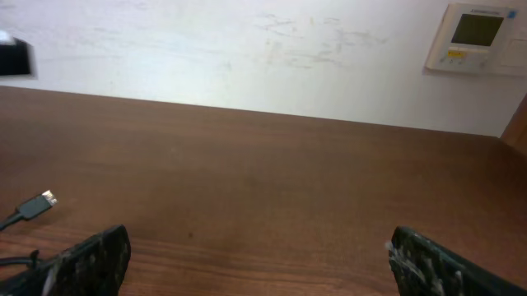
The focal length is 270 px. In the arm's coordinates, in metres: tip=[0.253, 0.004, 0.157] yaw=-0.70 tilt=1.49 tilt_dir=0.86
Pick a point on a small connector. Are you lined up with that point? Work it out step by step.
Small connector: pixel (44, 201)
Where the gripper would land if lowered straight down: below the image
Gap right in the image ≈ -0.227 m
Gap up in the image ≈ 0.158 m
Image right, in the arm's axes = (cos(yaw), sin(yaw)) = (cos(-0.70), sin(-0.70)) = (0.765, -0.644)
Image up, in the arm's axes = (-sin(yaw), cos(yaw)) = (0.644, 0.765)
Move = gap right × image right + gap up × image up = -0.227 × (0.765, -0.644) + 0.158 × (0.644, 0.765) = (-0.072, 0.267) m
Target = tip + move = (0.253, 0.004) + (-0.072, 0.267) = (0.181, 0.271) m
Length of the move = √((-0.072)² + 0.267²) = 0.277 m
Lined up (within 0.02 m)? 0.277 ≥ 0.02, so no
